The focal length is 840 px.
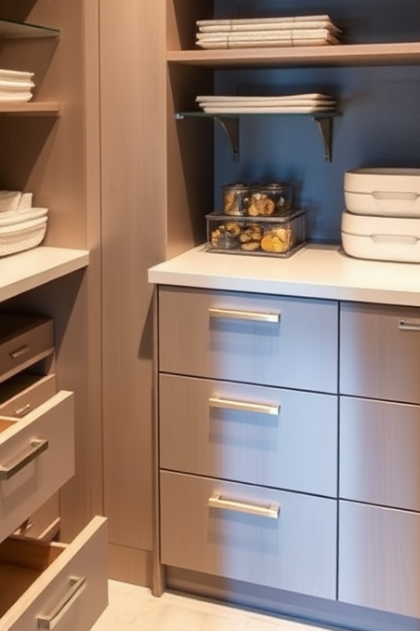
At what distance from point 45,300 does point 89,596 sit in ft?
2.98

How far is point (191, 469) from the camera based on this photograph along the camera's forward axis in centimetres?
228

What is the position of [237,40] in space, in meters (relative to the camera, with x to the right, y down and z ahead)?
(0.08, -0.74, 2.19)

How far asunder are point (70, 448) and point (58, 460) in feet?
0.19

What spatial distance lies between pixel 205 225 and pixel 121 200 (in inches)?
15.5

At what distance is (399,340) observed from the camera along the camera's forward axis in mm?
2022

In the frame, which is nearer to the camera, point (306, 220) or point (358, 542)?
point (358, 542)

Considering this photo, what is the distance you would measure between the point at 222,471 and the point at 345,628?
484 millimetres

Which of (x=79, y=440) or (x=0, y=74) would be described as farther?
(x=79, y=440)

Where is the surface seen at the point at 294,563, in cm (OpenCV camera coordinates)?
(20, 60, 224)

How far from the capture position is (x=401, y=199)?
2209 mm

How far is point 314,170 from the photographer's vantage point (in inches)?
99.8

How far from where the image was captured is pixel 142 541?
2447 mm

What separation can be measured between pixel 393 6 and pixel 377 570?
4.96ft

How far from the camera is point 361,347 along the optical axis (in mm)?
2054

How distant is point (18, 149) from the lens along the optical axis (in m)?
2.39

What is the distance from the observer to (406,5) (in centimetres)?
236

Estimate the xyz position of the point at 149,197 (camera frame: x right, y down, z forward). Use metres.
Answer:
(-0.17, -0.32, 2.26)

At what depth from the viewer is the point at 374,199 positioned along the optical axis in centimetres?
224

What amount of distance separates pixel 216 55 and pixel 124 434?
3.54 feet

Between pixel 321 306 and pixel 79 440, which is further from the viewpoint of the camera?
pixel 79 440
